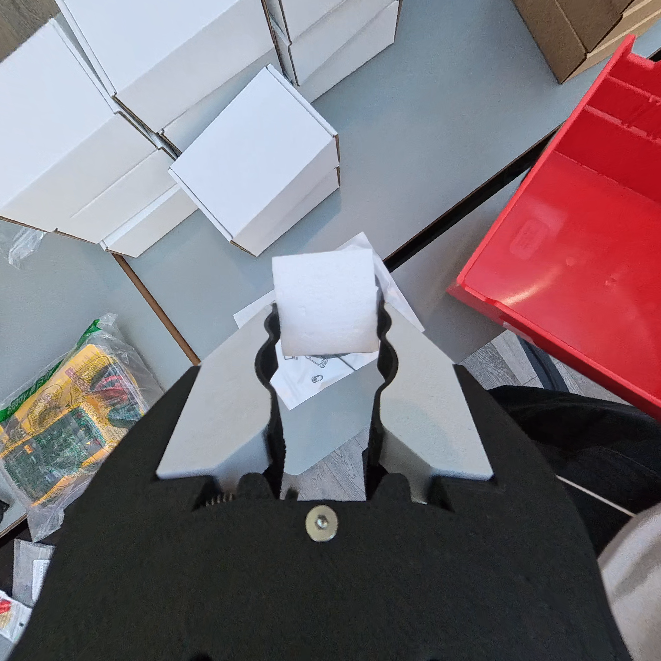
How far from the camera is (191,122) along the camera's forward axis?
0.305 metres

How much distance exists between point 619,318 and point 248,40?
18.08 inches

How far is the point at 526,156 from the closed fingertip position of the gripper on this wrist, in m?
0.417

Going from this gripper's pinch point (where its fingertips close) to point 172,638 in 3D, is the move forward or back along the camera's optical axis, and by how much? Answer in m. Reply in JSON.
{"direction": "back", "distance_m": 0.114}

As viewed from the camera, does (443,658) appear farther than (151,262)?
No

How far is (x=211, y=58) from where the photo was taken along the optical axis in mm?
259

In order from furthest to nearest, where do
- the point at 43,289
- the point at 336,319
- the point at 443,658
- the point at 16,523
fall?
the point at 16,523
the point at 43,289
the point at 336,319
the point at 443,658

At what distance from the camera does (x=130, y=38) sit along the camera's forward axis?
0.788 feet

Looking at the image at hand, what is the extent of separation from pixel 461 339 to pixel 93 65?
482 millimetres

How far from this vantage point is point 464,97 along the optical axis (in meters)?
0.370

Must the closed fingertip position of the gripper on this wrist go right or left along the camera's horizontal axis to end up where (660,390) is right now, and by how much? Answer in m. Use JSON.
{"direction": "right", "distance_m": 0.338}

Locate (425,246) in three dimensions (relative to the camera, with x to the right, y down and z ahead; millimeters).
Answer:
(134, -119, 393)

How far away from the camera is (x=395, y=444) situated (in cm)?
6.8

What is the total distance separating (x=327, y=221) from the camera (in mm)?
393

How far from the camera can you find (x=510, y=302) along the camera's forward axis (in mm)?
306

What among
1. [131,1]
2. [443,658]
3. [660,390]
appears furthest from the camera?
[660,390]

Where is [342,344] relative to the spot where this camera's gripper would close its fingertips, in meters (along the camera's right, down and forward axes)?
(0.006, 0.021, -0.015)

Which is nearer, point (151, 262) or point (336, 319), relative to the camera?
point (336, 319)

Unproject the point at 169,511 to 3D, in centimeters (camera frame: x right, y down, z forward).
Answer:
(-3.2, 3.6, 5.6)

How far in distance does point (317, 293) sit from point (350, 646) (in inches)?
4.49

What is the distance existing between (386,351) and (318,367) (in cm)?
30.3

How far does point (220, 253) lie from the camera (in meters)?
0.407

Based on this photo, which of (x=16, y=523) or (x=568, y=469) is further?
(x=16, y=523)

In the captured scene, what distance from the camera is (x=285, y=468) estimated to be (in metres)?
0.414

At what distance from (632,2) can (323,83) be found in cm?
31.3

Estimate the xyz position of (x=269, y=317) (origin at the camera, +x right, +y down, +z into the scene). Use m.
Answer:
(-0.026, -0.006, 0.119)

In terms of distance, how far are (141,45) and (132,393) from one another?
361 millimetres
